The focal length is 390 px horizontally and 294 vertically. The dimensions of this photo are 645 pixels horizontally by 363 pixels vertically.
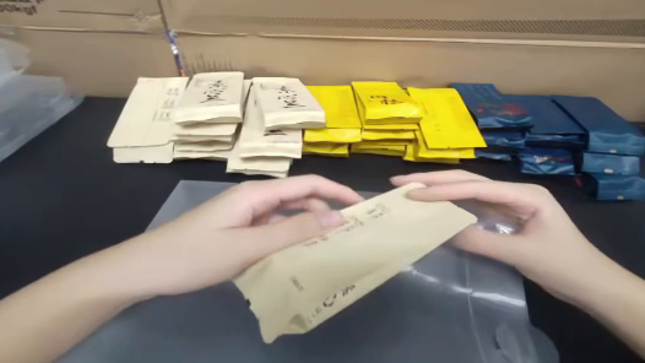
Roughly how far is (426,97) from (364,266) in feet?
0.84

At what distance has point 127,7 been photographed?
1.172ft

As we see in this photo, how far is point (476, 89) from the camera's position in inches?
16.66

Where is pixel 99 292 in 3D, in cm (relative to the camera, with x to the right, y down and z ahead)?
(-9.9, 6.2, 20.6)

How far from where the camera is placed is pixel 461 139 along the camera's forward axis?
360 mm

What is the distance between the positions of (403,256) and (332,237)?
0.04 metres

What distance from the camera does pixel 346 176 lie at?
16.78 inches

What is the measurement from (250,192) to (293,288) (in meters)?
0.07

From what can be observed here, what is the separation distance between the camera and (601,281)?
234 mm

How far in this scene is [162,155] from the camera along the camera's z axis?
0.38 meters

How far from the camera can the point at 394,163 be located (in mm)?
413

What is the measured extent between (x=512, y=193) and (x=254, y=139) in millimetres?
216

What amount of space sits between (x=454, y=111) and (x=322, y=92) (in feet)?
0.49

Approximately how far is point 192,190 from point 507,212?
226 mm

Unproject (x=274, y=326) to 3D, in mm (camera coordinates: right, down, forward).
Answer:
(-21, 83, 209)

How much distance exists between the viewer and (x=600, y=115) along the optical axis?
39.1 cm

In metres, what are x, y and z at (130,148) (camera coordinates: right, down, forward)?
(-0.183, -0.043, 0.384)

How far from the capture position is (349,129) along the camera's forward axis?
14.75 inches
